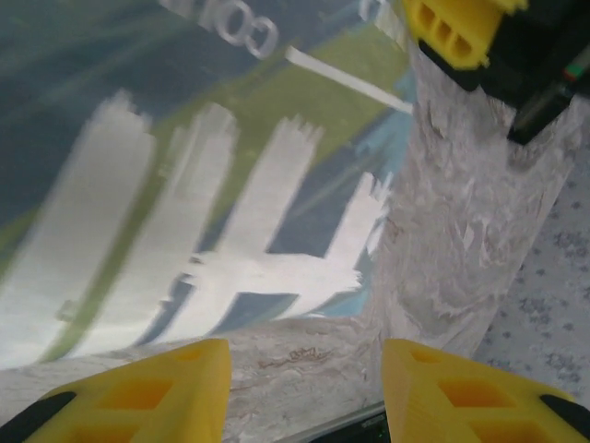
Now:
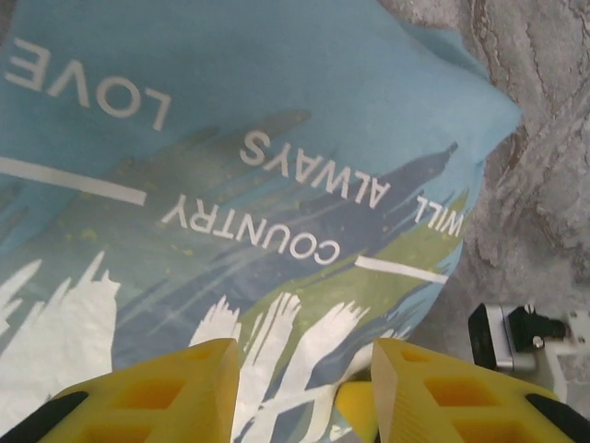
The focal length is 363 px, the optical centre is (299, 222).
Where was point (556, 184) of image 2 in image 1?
hidden
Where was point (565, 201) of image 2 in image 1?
hidden
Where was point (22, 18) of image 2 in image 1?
out of view
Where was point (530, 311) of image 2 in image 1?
moved
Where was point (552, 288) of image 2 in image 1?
[490, 168]
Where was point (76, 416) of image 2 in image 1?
on the gripper
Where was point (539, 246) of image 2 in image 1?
[484, 120]
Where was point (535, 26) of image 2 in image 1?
out of view
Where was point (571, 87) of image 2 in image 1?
out of view
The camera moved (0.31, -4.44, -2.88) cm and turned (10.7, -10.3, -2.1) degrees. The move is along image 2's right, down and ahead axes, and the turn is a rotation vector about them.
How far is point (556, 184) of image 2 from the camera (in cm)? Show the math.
Same point in image 1: hidden, so can't triangulate
Depth by eye ≈ 29.2 cm
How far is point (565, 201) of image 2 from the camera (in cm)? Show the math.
Same point in image 1: hidden, so can't triangulate
Depth by eye ≈ 30.5 cm
